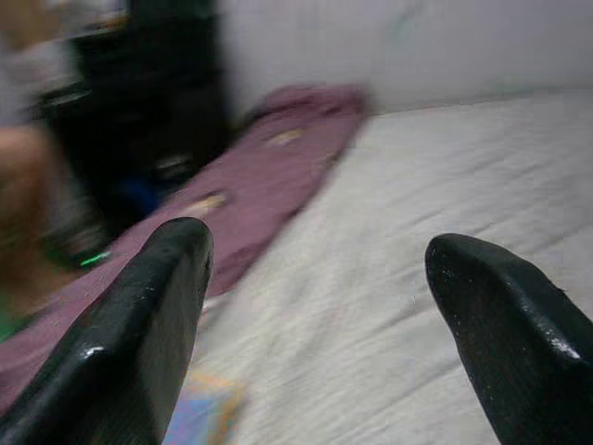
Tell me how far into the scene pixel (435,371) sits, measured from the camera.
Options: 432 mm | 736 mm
432 mm
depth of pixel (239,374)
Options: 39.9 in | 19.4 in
19.4 in
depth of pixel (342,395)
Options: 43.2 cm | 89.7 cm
43.2 cm
